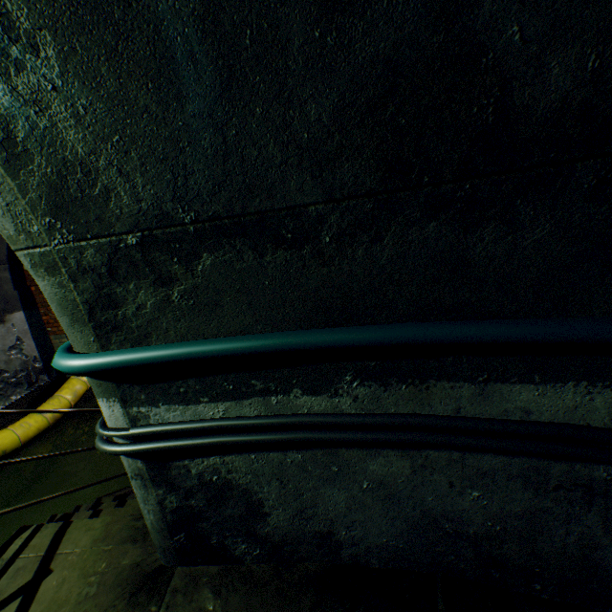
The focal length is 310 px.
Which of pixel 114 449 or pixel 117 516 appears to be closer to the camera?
pixel 114 449

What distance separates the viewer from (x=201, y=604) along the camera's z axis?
190 cm

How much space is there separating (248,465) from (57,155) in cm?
181

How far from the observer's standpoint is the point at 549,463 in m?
1.46

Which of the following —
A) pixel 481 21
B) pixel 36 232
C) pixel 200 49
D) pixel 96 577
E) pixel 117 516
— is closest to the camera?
pixel 481 21

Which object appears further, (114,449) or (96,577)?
(96,577)

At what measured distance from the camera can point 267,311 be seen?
1.54 meters

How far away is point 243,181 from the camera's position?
1.27 metres

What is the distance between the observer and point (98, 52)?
1012 mm

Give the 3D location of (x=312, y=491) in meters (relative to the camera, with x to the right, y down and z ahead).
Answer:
(0.04, 1.13, 1.87)

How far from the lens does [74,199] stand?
1.33 m

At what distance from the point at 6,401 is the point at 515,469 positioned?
7.91 m

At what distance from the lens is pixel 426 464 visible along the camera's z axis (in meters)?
1.67

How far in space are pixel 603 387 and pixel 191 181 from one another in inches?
76.0

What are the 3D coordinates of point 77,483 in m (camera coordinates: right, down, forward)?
(-3.34, 2.60, 4.48)

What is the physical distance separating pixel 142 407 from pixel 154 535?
102 cm

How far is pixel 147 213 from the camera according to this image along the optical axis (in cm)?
136

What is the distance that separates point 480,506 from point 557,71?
6.35 ft

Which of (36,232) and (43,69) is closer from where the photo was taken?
(43,69)

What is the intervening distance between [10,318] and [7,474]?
2.93 metres

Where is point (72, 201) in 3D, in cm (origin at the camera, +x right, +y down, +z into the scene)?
(-102, -46, 133)

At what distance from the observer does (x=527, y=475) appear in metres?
1.51

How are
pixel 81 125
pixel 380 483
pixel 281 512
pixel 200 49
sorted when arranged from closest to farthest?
1. pixel 200 49
2. pixel 81 125
3. pixel 380 483
4. pixel 281 512
